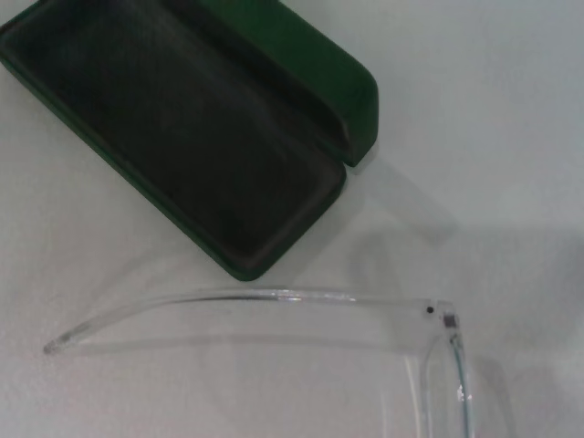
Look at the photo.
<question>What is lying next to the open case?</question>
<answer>A pair of clear-framed glasses is lying next to the open case.</answer>
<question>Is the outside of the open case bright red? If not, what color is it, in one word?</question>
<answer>Green</answer>
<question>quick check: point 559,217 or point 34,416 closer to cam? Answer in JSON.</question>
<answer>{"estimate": "point 34,416"}</answer>
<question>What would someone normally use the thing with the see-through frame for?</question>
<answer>Helping someone see better</answer>
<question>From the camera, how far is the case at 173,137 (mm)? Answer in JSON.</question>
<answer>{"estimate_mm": 245}</answer>
